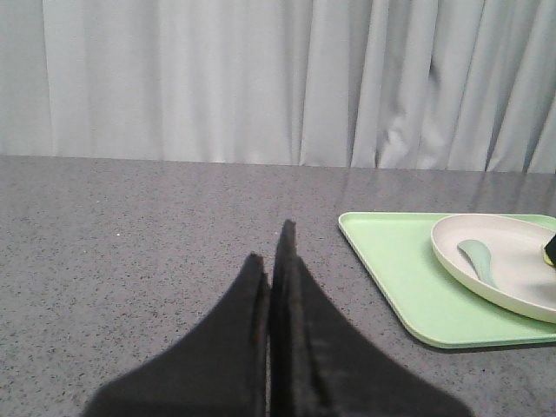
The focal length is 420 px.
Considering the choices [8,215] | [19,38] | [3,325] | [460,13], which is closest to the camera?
[3,325]

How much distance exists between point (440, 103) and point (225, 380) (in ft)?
2.917

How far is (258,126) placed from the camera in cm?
80.9

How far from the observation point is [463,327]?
1.399 ft

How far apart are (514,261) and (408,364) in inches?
10.56

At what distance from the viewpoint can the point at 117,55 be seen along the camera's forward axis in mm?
713

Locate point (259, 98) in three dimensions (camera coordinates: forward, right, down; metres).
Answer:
(0.788, -0.036, -0.168)

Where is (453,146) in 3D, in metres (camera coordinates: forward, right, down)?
(0.907, 0.369, -0.091)

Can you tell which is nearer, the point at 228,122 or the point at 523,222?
the point at 523,222

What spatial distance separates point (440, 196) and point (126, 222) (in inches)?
20.95

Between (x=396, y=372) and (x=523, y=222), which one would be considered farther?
(x=523, y=222)

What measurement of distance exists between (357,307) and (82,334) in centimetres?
26.0

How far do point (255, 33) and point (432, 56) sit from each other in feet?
1.150

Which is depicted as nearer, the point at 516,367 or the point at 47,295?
the point at 516,367

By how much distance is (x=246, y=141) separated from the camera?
0.818 m

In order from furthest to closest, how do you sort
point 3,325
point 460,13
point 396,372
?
point 460,13 → point 3,325 → point 396,372

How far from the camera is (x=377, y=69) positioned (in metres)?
0.796

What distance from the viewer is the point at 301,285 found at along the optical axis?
3.89 inches

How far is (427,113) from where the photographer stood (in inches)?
34.39

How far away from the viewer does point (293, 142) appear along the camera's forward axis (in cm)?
83.4

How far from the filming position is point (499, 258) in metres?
0.558

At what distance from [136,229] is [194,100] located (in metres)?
0.308

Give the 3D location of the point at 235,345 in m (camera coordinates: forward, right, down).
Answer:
(0.073, -0.007, 0.027)
